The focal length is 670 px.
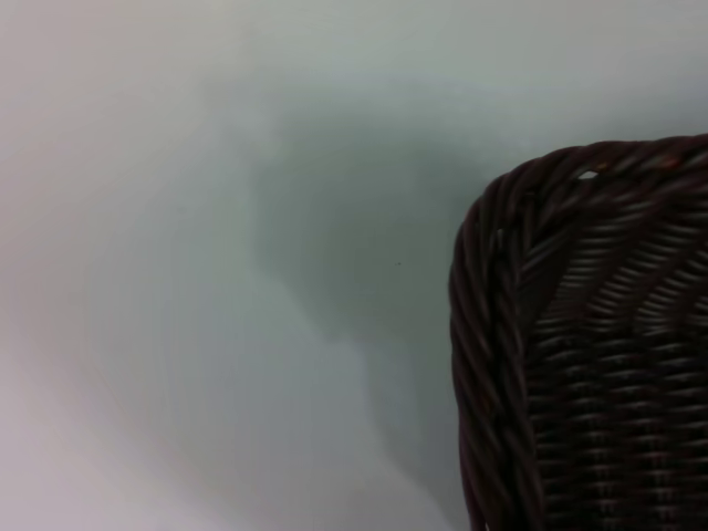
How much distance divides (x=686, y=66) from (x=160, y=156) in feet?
0.72

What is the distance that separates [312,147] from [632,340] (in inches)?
5.78

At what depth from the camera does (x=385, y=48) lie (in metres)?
0.28

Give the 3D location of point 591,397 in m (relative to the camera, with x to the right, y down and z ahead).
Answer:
(0.094, 0.050, 0.260)

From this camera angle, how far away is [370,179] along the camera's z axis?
0.27m

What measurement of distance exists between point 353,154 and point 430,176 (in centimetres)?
3.3

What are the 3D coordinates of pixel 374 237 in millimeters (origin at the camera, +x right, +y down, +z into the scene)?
(11, -13, 271)

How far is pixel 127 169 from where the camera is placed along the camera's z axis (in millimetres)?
276

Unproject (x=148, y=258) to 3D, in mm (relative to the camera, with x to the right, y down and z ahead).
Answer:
(-80, -4, 272)

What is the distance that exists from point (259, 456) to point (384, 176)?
12.1 centimetres

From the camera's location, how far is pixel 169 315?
26.9cm

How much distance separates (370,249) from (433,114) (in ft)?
0.20

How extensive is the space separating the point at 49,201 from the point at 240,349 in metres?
0.10

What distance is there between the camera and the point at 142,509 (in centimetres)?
25.6

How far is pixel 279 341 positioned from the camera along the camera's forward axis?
26.8cm

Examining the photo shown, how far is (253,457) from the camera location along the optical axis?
260 millimetres

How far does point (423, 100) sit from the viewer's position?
27.7cm

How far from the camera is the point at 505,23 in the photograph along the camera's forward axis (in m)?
0.28
